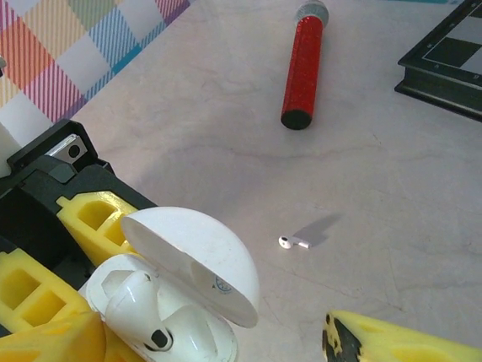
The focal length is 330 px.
Along the gripper's pointing direction, how far is the fingertip plane from the red cylinder at [299, 101]? (Unit: millimetres) A rough figure will do.
=> 360
Estimate the left/right move needed to align the gripper with the red cylinder at [299, 101]. (Unit: millimetres) A rough figure will do. Positive means right.
=> 111
How much up-down offset separates the red cylinder at [299, 101] from the TCP's approach line in the tool frame? (Unit: millimetres) A rough figure will do. Use signs: + is down.
=> -4
Camera view: the earbud at [132, 316] left or right of the gripper?
=> left
The earbud at [132, 316] — depth? (Unit: millimetres) A rough figure will do.
=> 88
